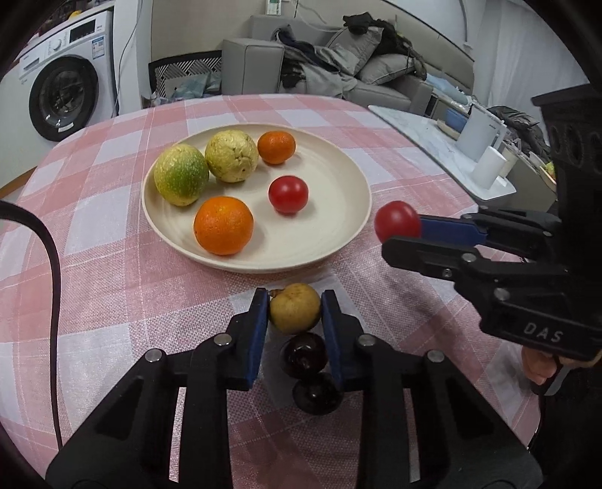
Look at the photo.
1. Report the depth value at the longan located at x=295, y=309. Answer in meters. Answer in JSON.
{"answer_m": 0.107}
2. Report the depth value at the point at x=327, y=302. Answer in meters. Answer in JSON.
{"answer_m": 0.109}
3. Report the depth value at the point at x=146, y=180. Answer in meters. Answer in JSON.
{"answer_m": 0.159}
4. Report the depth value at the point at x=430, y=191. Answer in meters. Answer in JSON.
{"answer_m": 0.268}
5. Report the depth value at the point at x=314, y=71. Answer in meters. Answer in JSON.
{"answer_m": 0.954}
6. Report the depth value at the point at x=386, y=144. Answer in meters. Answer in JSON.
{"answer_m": 0.338}
